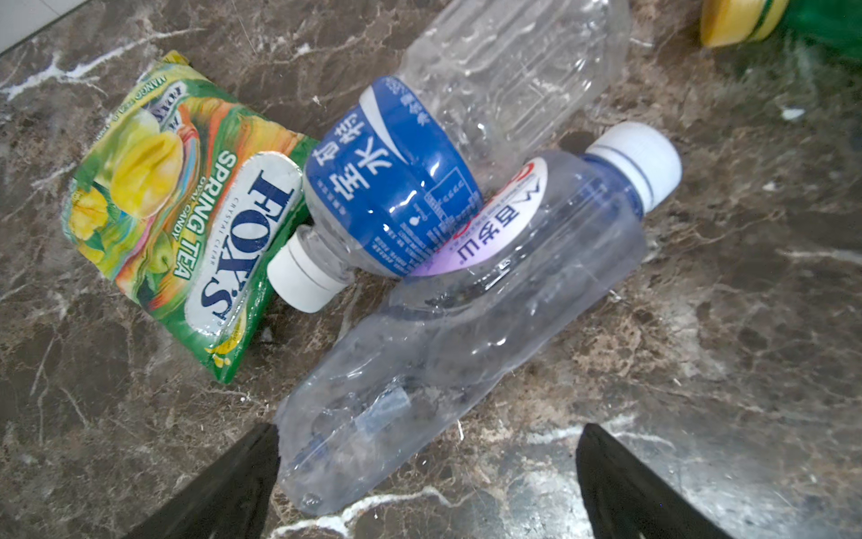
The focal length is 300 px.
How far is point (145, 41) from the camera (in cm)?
21.8
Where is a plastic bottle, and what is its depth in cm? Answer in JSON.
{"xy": [507, 64], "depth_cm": 10.0}
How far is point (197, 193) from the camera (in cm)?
16.2
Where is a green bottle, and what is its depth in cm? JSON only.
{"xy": [734, 21], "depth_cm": 11.9}
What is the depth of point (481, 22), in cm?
10.1
